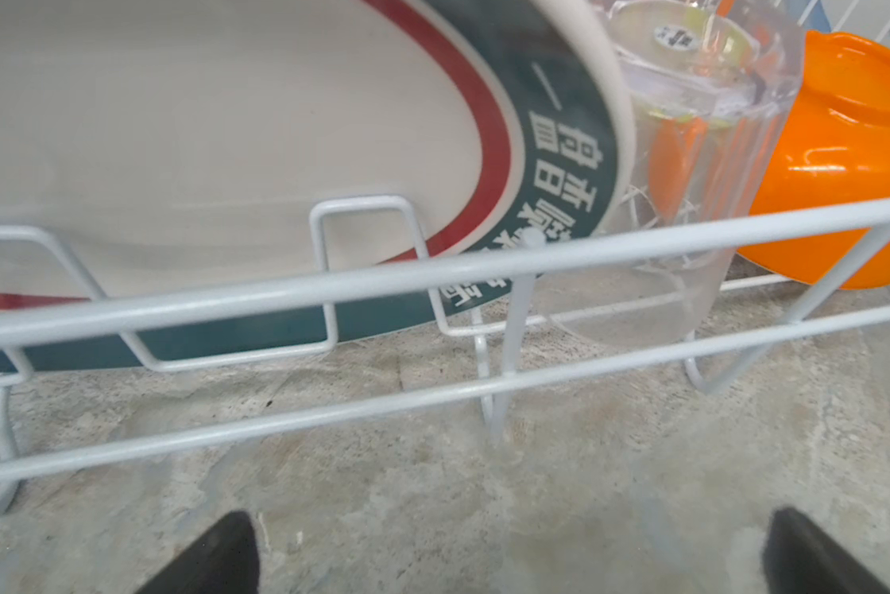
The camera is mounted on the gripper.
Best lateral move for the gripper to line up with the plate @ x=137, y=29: left.
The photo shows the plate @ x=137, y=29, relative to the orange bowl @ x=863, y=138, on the left.
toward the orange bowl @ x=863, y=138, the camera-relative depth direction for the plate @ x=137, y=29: farther
